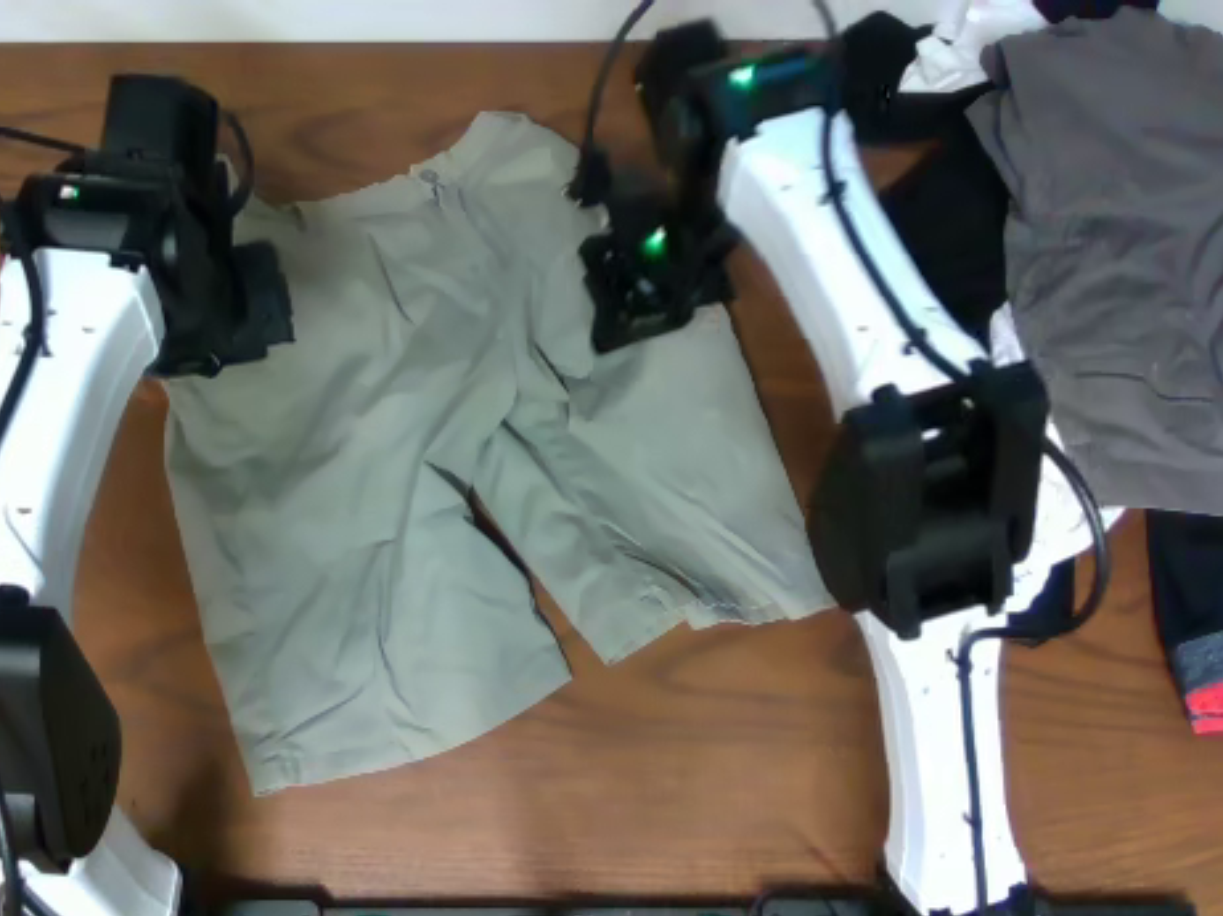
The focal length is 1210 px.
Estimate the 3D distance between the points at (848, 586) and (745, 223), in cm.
20.5
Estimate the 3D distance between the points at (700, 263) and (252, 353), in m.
0.29
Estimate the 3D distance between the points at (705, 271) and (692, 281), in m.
0.01
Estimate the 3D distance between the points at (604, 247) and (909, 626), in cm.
33.5
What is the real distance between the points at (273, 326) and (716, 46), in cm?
32.2
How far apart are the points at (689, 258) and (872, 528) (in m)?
0.27
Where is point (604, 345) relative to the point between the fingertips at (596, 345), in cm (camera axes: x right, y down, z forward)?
0.4, 0.2, -1.9
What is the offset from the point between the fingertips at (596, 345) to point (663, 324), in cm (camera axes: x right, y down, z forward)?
3.6, -0.6, -8.1
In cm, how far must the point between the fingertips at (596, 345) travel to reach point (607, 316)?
9.5
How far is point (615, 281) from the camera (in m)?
0.80
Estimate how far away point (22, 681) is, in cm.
42.8
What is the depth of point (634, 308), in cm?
79.5
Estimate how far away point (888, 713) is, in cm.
66.2
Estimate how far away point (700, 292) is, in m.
0.82
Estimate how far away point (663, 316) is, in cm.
81.0
